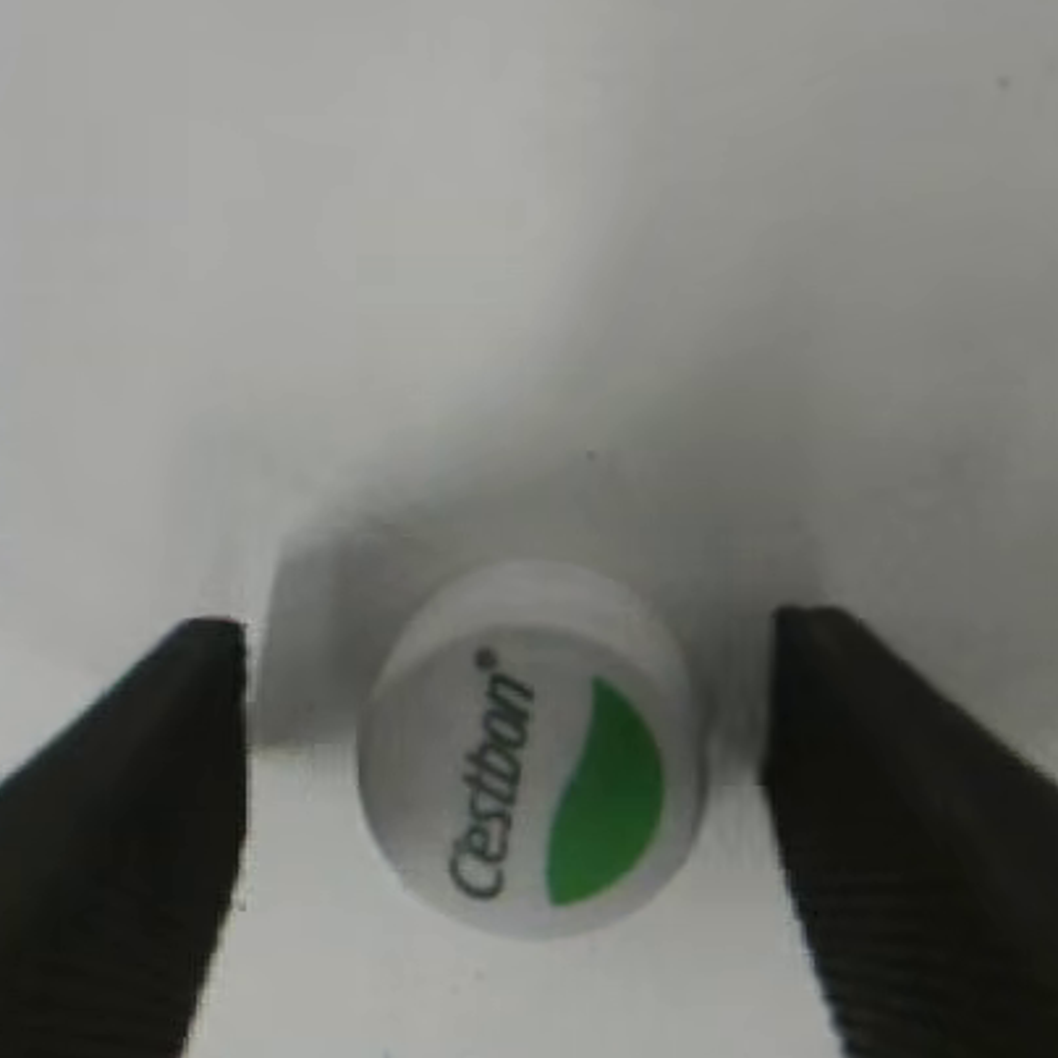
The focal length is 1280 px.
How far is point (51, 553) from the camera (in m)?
0.123
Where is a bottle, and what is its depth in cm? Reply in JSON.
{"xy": [532, 726], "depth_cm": 11.1}
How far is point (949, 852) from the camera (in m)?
0.080
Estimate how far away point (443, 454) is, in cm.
11.8
